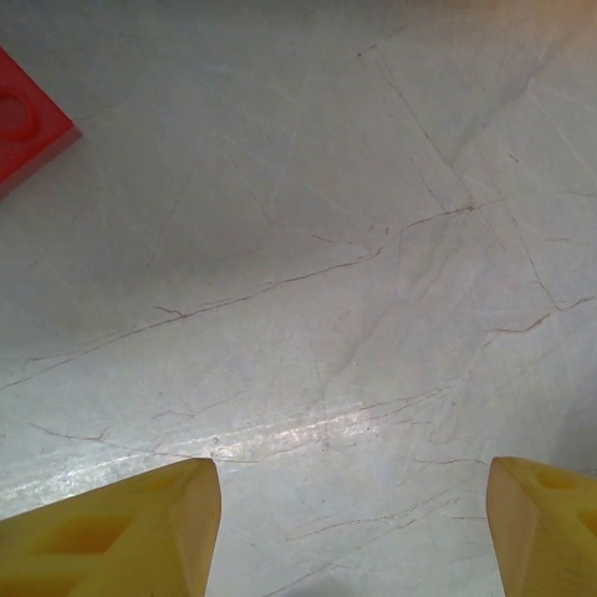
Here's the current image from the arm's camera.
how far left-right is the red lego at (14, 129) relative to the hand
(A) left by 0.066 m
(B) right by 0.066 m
(A) left by 0.066 m

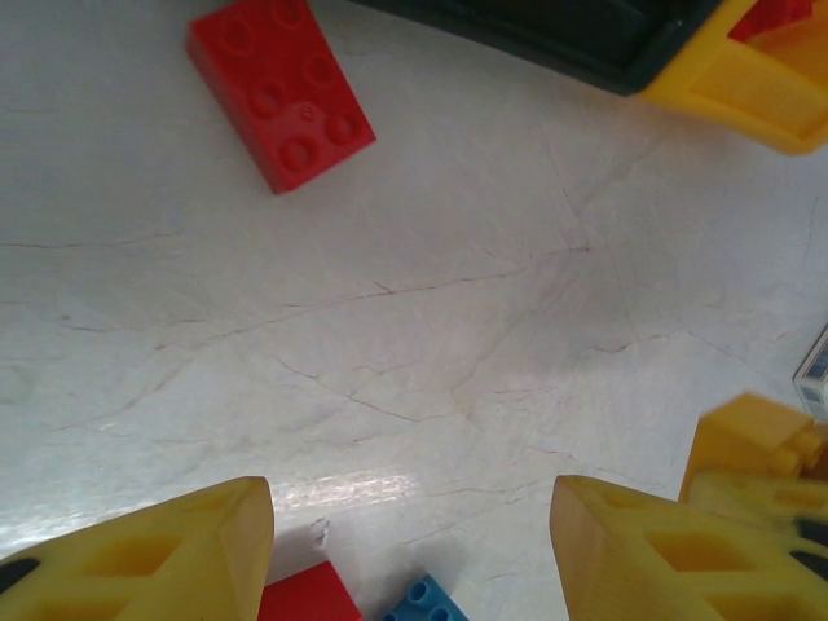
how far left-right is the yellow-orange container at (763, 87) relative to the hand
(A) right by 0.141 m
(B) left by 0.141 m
(A) right by 0.141 m

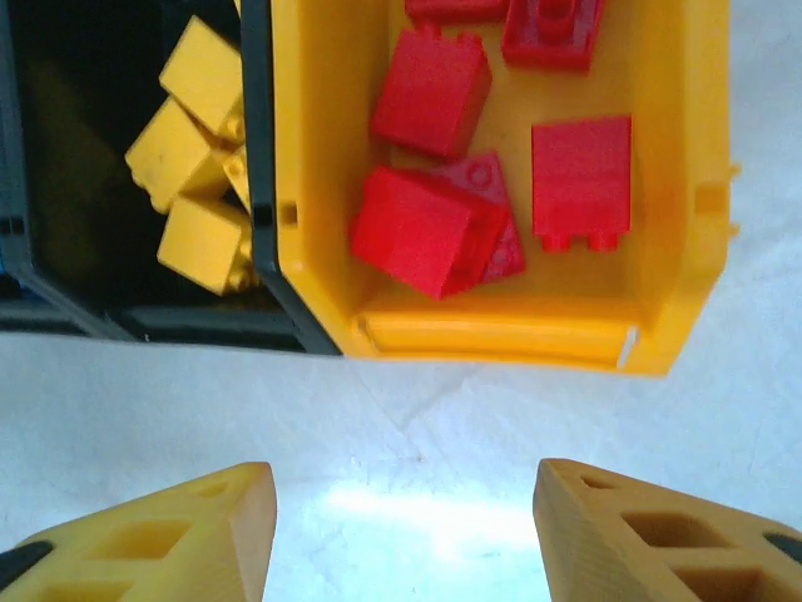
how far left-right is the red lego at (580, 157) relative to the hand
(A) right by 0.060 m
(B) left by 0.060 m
(A) right by 0.060 m

